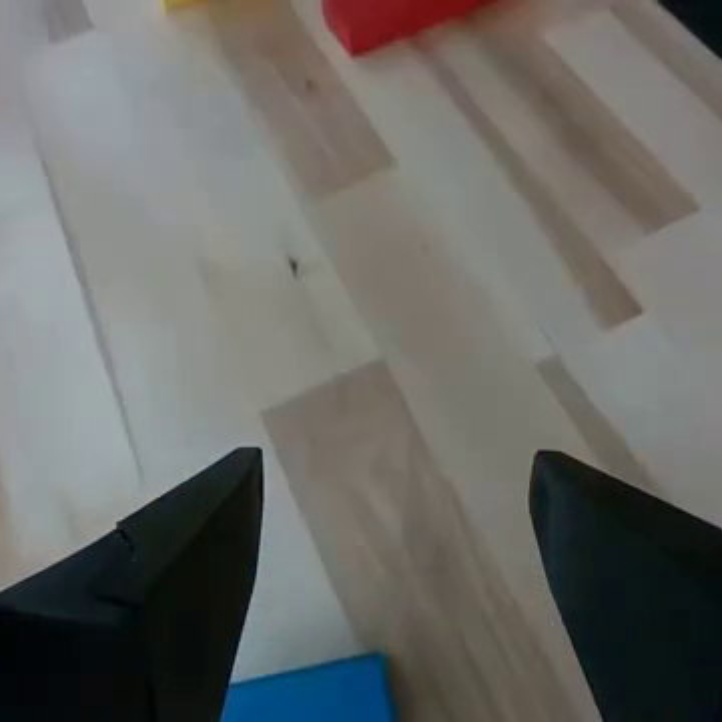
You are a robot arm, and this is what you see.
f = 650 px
Before approaching the blue block seen at (309, 690), how far must I move horizontally and vertically to be lined up?
Answer: left 2 cm / down 8 cm
After a 1.8 cm push forward along its pointing axis, is the end effector still shy of the blue block seen at (309, 690)? (Y/N)
Answer: Y
